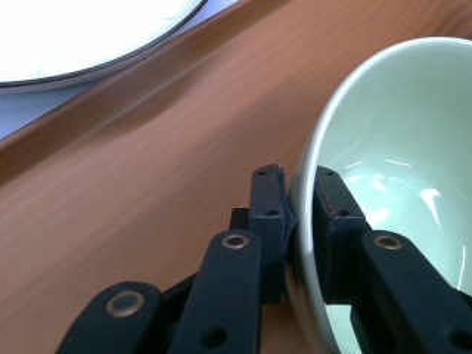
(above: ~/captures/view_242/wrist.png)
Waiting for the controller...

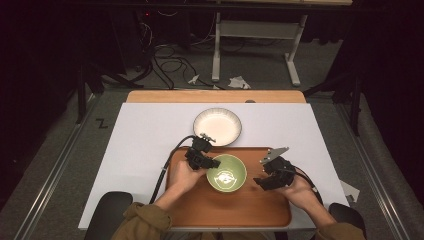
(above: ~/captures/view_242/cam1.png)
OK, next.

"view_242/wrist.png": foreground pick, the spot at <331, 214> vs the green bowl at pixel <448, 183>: The spot at <331, 214>
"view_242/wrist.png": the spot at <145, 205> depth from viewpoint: 12.4 cm
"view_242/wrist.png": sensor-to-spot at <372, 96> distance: 9.5 cm
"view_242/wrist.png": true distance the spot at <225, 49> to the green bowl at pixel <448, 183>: 11.6 cm
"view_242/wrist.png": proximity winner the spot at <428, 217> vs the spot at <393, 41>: The spot at <428, 217>
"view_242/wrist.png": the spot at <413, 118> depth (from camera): 11.2 cm
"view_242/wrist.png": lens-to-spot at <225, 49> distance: 14.8 cm
